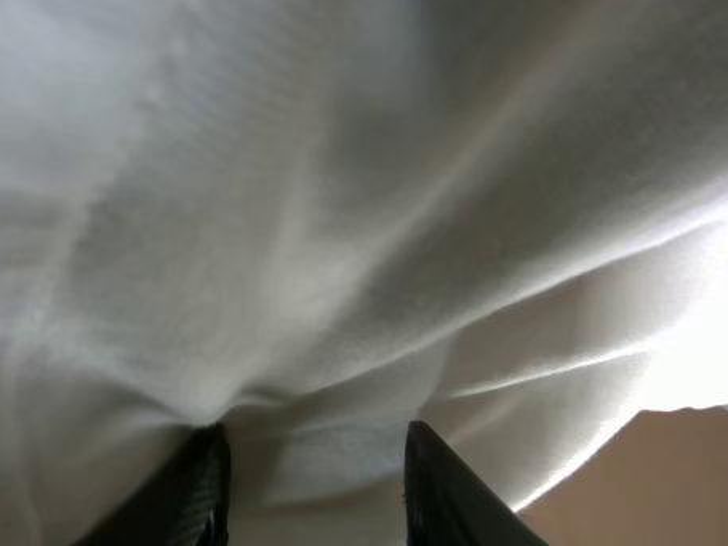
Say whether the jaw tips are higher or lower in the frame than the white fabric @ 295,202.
Lower.

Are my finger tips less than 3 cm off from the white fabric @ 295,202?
No.

